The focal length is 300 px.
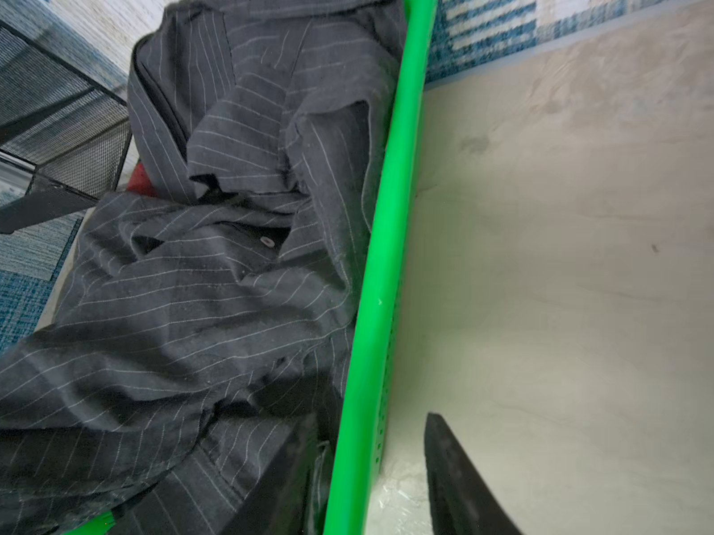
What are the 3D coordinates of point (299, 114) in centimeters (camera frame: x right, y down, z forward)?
(-3.2, -8.2, 17.3)

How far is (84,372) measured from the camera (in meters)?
0.181

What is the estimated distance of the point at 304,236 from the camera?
19.7 centimetres

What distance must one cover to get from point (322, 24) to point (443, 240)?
0.164 meters

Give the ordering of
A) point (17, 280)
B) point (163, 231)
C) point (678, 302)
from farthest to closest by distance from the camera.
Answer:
point (17, 280) > point (163, 231) > point (678, 302)

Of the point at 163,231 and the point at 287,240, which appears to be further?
the point at 163,231

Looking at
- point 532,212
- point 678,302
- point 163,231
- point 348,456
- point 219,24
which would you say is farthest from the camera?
point 219,24

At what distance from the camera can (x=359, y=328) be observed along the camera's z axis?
11.9cm

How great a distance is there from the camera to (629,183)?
0.173 m

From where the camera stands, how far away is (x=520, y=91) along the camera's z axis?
0.228 m

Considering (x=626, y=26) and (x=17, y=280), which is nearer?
(x=626, y=26)

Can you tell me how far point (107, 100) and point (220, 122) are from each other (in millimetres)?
254

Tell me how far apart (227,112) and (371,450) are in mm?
229

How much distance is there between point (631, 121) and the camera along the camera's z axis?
0.183m

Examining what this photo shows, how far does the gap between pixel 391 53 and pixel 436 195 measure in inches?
3.81

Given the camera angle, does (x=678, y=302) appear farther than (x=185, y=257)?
No

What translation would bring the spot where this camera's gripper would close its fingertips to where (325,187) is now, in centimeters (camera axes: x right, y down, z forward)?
(-1.9, -8.7, 5.9)

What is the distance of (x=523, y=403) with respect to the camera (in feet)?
0.546

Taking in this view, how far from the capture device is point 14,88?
37.5 centimetres

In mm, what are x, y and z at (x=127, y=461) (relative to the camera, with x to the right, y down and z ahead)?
(-135, 108, 186)

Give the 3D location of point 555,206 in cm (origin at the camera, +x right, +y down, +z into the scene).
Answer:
(13.0, -3.7, 19.0)

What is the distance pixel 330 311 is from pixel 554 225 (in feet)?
0.494

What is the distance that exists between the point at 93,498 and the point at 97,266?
0.469ft

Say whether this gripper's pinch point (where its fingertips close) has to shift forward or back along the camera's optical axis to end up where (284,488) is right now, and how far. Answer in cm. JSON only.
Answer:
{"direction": "back", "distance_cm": 2.9}

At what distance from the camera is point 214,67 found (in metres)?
0.254

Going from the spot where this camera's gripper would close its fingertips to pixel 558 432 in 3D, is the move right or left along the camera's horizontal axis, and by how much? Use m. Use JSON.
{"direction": "right", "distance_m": 0.103}

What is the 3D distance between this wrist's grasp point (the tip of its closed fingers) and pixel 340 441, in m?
0.019
